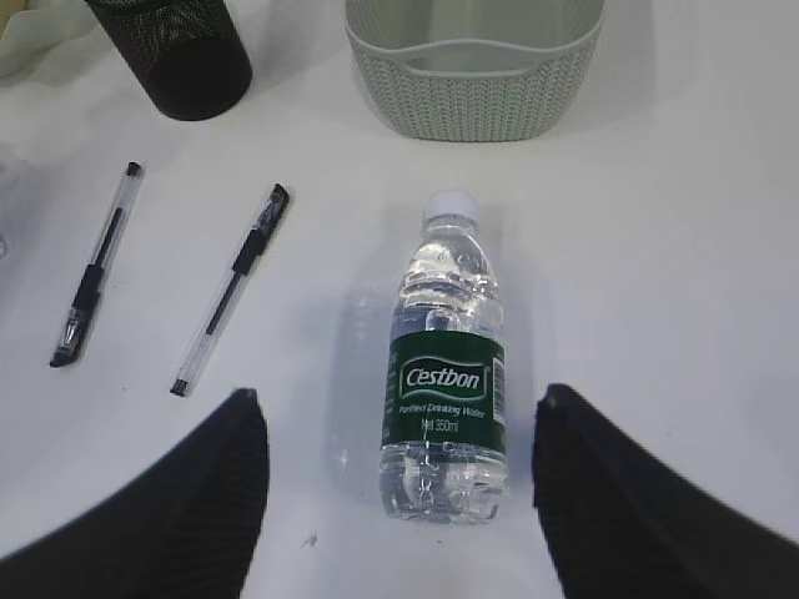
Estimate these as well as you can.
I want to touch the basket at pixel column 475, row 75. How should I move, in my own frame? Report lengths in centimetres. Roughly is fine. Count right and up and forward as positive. [5, 3, 26]
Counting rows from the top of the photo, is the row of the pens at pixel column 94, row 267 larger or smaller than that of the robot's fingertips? smaller
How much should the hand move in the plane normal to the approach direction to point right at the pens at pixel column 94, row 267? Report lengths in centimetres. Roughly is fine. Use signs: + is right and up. [-19, -9]
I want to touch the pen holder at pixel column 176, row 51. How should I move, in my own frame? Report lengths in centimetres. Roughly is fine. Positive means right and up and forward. [-14, 4, 34]
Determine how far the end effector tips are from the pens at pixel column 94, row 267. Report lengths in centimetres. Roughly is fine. 34
